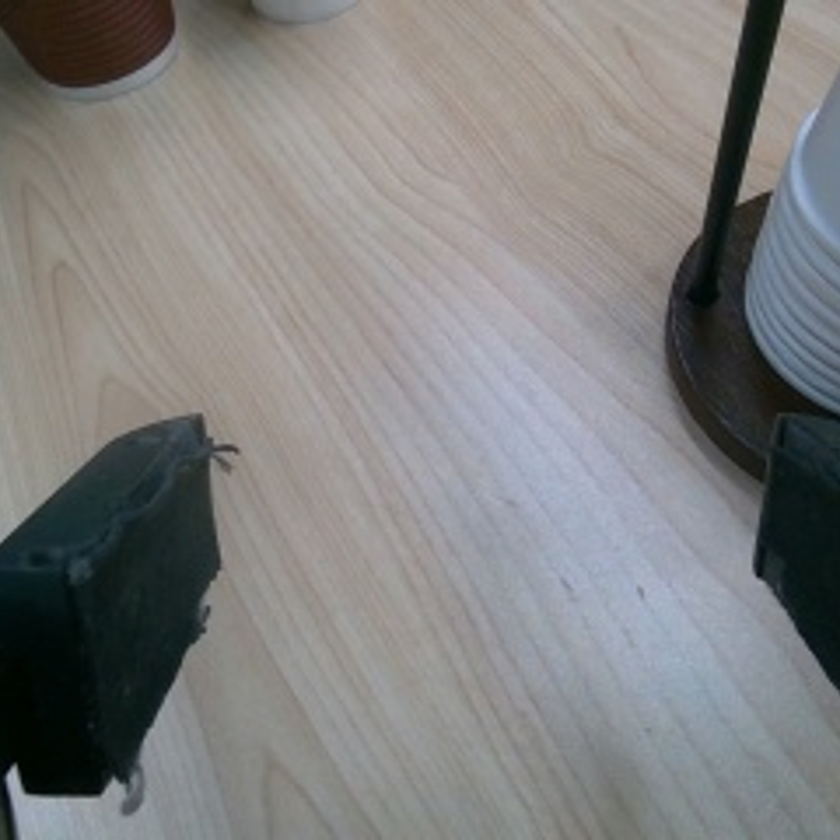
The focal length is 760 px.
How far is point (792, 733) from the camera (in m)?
0.16
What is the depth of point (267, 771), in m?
0.17
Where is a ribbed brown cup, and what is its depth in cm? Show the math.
Pixel: (89, 43)
Opposite edges: (15, 43), (166, 43)
Size in pixels = 166 - 15 = 151 px
Physical size ≈ 5.8 cm
Depth = focal length · physical size / size in pixels = 760 · 5.8 / 151 = 29.2 cm
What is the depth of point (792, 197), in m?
0.17
